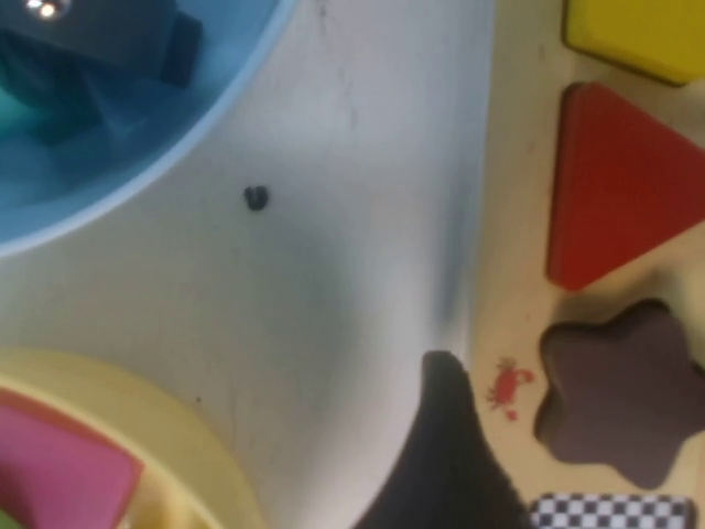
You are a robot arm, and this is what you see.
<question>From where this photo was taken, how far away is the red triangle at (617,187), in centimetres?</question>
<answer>11.9</answer>
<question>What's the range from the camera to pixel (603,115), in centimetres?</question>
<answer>11.7</answer>
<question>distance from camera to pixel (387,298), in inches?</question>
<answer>5.3</answer>
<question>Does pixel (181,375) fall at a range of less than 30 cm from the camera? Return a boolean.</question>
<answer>true</answer>
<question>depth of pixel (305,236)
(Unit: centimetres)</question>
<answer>13.4</answer>
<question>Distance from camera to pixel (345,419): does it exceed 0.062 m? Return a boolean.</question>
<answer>true</answer>
